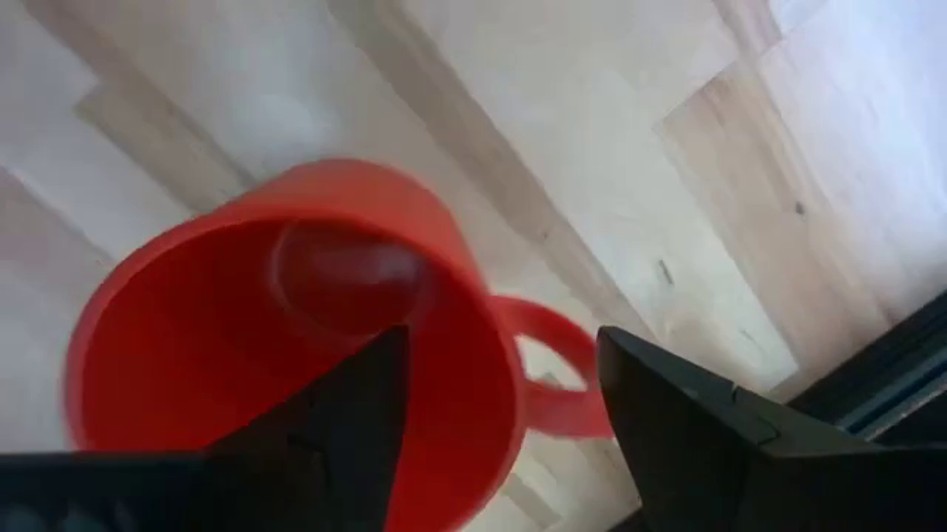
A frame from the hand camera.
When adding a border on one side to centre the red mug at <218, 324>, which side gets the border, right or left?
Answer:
left
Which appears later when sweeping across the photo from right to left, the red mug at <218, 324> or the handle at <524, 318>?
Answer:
the red mug
